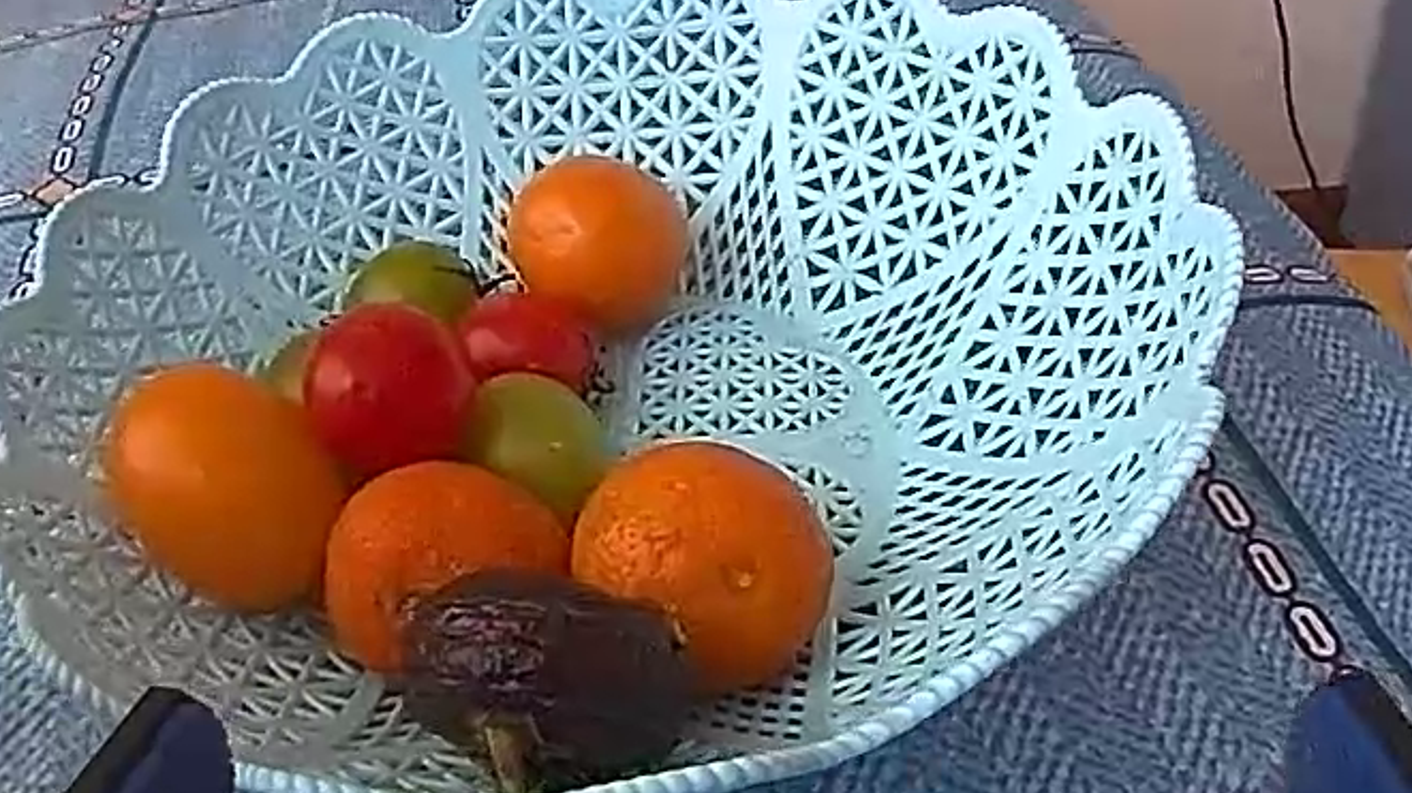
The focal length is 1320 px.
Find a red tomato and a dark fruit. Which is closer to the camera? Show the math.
Red tomato: at (384, 368), depth: about 20.8 cm
Dark fruit: at (561, 687), depth: about 15.8 cm
Compare the depths: 15.8 < 20.8
Answer: dark fruit
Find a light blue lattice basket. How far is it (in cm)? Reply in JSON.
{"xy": [955, 302], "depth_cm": 26.2}
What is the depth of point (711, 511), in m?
0.194
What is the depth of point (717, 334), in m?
0.278
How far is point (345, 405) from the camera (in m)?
0.207
